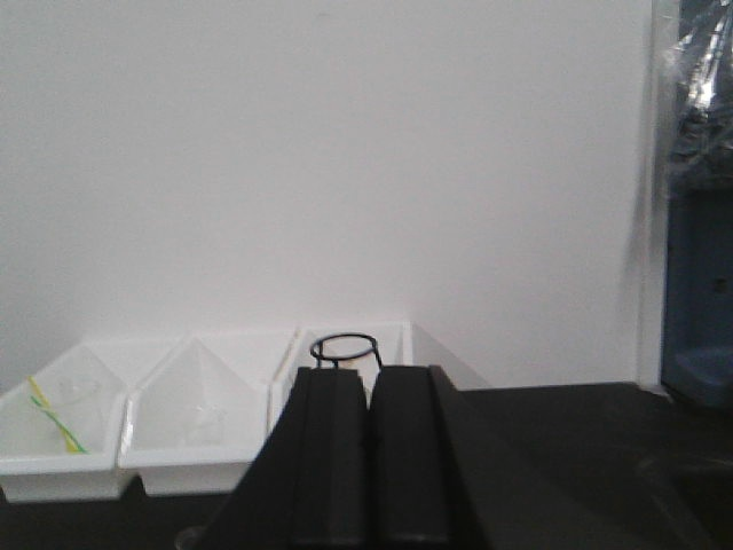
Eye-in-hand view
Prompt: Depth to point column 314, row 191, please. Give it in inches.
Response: 29.8 inches.

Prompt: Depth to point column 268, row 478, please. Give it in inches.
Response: 3.2 inches.

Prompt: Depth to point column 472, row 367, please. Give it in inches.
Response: 31.8 inches.

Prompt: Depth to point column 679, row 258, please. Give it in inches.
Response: 28.9 inches.

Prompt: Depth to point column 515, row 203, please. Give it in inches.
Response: 29.6 inches.

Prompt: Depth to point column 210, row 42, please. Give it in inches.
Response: 28.3 inches.

